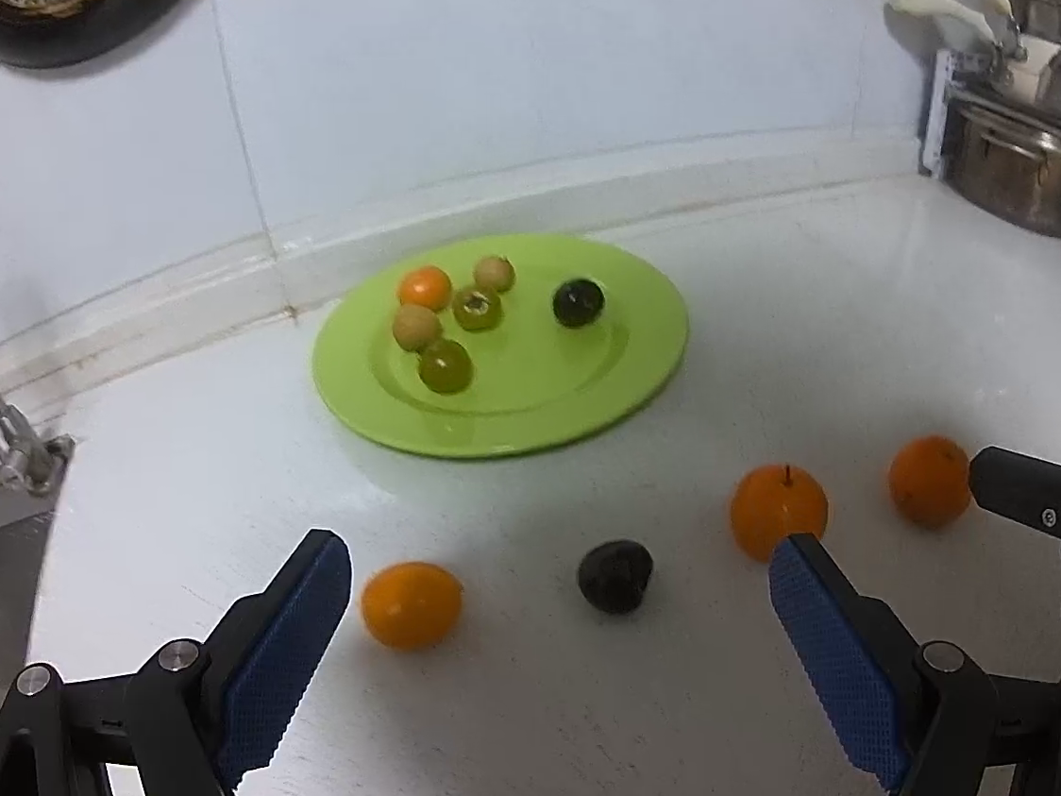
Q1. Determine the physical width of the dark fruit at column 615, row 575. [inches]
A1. About 1.0 inches.

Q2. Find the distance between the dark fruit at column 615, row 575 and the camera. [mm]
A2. That's 196 millimeters.

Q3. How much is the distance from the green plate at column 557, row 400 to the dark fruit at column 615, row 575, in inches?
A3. approx 4.6 inches

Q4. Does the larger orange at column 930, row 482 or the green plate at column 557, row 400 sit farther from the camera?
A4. The green plate is the more distant one.

